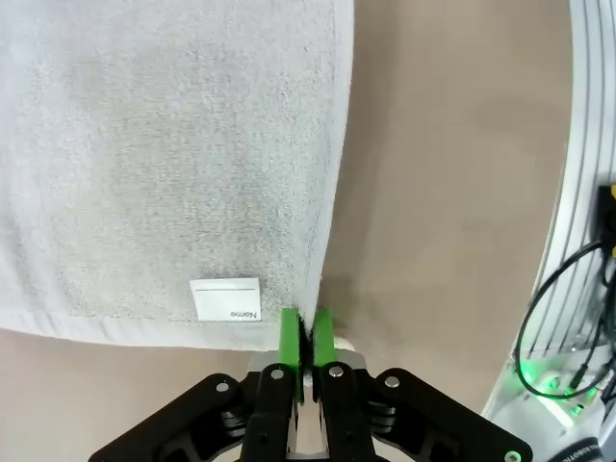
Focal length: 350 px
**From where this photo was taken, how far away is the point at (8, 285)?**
Estimated at 15.0 centimeters.

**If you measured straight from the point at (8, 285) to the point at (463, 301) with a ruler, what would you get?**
26.0 centimeters or so.

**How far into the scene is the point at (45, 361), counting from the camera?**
17.1 centimeters or so.

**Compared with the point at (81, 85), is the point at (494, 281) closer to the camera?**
no

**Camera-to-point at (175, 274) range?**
The depth is 15.4 centimeters.

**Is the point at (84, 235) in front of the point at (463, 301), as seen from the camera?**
yes

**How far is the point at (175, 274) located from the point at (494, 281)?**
16.3 centimeters

